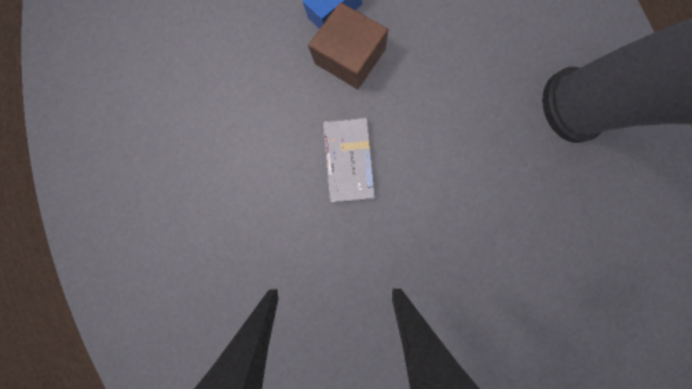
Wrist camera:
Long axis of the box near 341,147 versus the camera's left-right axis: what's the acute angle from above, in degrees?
About 85°.
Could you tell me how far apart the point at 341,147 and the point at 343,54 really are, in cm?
About 10 cm.
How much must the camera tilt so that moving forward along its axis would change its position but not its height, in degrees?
About 87°.
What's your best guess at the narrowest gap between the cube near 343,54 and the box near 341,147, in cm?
About 3 cm.
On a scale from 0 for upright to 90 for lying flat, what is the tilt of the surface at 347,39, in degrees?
About 90°.
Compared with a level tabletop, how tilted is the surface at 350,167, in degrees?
About 0°.
